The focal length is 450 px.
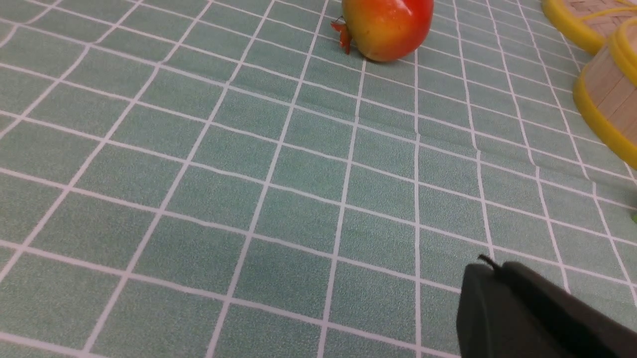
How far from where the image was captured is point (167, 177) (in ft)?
0.81

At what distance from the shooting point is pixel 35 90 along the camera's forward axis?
0.864ft

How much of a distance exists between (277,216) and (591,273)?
20.2 cm

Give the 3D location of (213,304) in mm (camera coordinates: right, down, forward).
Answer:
(-49, 55, 207)

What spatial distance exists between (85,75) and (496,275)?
0.900 feet

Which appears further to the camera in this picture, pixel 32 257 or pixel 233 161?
pixel 233 161

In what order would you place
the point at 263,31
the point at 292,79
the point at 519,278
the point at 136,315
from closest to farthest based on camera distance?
1. the point at 519,278
2. the point at 136,315
3. the point at 292,79
4. the point at 263,31

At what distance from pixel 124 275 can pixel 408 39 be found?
276mm

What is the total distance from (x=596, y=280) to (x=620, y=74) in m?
0.21

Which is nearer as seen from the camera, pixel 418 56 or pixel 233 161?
pixel 233 161

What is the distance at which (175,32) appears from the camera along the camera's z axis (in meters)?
0.34

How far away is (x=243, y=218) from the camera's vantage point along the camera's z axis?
0.24 metres

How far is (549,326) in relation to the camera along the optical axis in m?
0.09

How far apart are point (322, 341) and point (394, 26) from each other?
251 millimetres

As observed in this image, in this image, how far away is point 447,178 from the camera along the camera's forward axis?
1.020 feet

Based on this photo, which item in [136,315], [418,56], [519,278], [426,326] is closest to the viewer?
[519,278]

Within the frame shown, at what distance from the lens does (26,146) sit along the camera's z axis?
23.6 centimetres

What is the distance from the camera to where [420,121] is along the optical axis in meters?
0.35

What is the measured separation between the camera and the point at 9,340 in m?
0.18

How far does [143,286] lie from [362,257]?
112mm

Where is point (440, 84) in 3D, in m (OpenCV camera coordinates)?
(0.105, -0.088, 0.396)

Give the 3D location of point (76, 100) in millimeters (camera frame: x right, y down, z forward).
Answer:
(-145, -50, 267)

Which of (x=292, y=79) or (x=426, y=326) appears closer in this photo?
(x=426, y=326)
